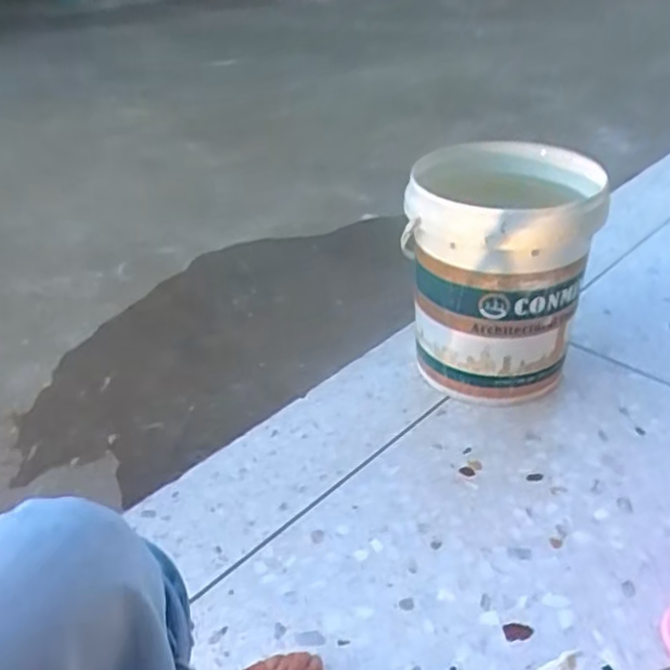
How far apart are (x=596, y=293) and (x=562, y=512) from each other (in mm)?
615

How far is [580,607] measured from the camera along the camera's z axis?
82.3cm

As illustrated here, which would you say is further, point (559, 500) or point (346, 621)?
point (559, 500)

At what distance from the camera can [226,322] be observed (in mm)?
1519

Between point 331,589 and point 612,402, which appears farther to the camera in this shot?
point 612,402

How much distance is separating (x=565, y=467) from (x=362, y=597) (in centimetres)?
38.2

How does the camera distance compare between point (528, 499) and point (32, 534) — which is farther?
point (528, 499)

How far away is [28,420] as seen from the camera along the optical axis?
134.0 centimetres

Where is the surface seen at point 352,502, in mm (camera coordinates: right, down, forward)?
(26, 248, 981)

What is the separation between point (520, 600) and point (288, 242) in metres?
1.344

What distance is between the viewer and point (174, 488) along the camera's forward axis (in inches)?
40.19

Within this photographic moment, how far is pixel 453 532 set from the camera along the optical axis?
92.1 centimetres

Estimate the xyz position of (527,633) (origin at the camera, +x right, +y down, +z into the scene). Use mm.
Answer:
(230, 359, 798)

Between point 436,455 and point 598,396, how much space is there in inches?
12.57

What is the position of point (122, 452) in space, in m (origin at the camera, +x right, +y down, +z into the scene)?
(-0.388, 0.215, 1.214)

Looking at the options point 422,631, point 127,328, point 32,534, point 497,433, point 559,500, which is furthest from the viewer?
point 127,328

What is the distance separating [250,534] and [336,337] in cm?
63.1

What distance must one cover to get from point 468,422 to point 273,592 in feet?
1.413

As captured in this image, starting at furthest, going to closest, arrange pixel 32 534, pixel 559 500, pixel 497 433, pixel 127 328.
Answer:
pixel 127 328, pixel 497 433, pixel 559 500, pixel 32 534

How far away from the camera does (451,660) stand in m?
0.777

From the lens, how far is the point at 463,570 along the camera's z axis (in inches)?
34.29

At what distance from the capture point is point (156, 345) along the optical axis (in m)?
1.489

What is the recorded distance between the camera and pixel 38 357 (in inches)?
58.30
